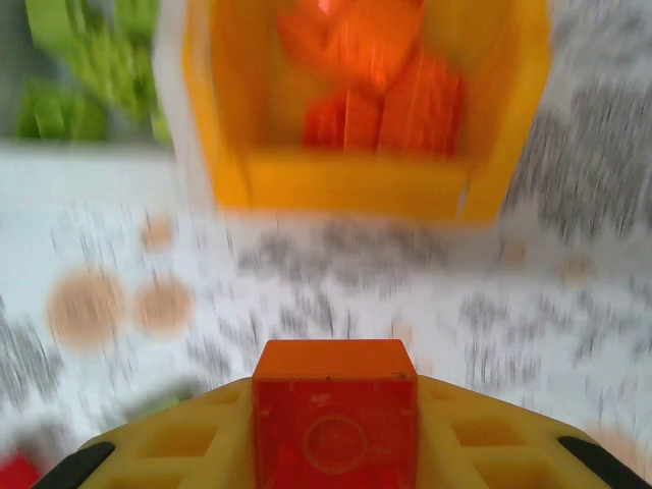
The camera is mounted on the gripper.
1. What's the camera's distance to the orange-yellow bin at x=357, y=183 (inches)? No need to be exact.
Depth: 6 in.
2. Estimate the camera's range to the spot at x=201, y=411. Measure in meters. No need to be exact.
That's 0.07 m.
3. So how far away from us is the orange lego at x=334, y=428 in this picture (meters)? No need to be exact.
It's roughly 0.08 m from the lens.
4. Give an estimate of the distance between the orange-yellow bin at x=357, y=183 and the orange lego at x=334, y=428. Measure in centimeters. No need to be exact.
Around 11 cm.
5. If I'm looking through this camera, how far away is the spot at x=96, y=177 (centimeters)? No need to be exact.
17 cm from the camera.
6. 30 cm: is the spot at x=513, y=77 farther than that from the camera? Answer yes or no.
no
